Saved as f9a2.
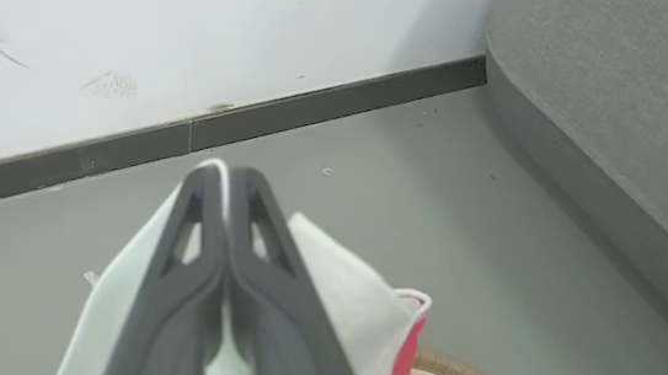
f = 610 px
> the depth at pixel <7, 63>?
About 17in
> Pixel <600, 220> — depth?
About 23in
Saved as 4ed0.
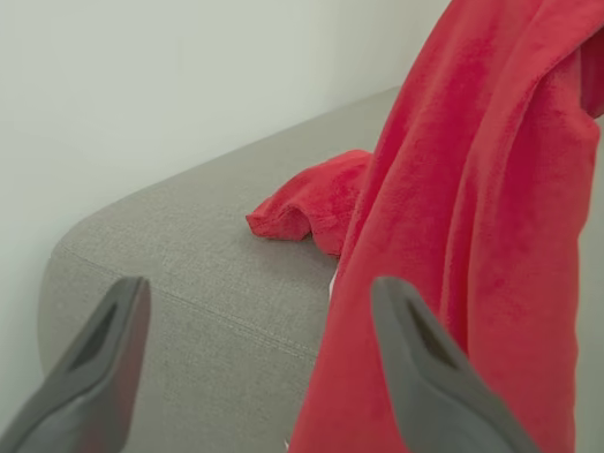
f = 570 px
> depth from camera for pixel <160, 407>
About 21in
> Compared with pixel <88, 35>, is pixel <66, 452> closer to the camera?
Yes
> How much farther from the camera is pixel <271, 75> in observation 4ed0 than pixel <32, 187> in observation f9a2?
16in
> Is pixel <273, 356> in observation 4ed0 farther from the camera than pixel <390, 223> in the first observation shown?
No
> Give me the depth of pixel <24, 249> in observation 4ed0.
About 26in
